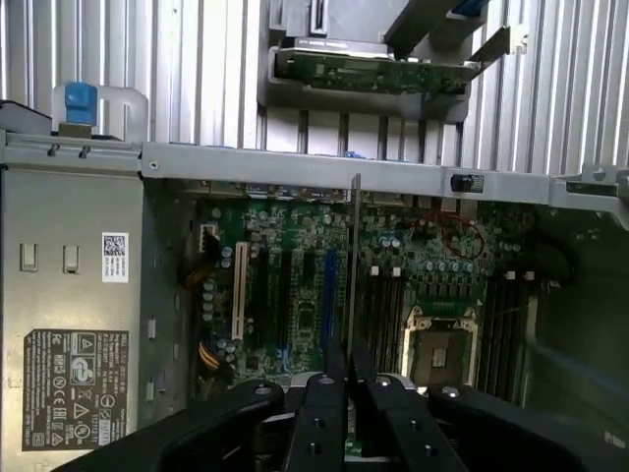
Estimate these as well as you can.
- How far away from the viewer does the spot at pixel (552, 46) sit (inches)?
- 15.8 inches
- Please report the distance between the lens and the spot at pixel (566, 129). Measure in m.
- 0.409 metres
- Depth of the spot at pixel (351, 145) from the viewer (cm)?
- 37.9 centimetres
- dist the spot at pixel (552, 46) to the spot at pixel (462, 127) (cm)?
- 13.3 centimetres
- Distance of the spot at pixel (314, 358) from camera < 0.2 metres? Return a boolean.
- False
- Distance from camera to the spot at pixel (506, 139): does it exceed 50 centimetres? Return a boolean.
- False
